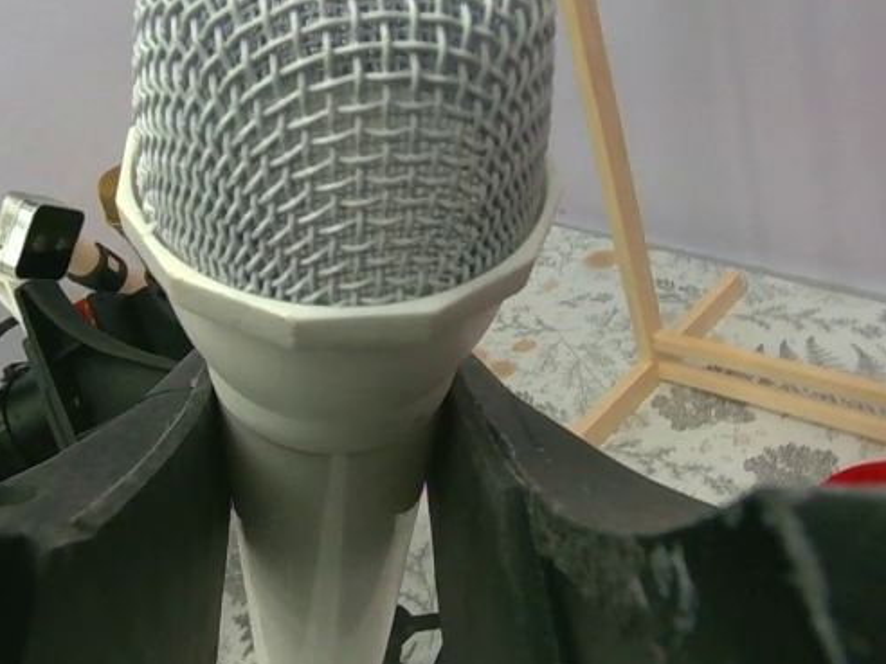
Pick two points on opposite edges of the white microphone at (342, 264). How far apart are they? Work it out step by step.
Real size ≈ 4.2 cm
Endpoints: (146, 264), (532, 264)
Size in the image = 532 − 146 = 386 px
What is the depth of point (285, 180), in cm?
7.4
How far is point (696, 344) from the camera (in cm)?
59.6
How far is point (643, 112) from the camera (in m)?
0.78
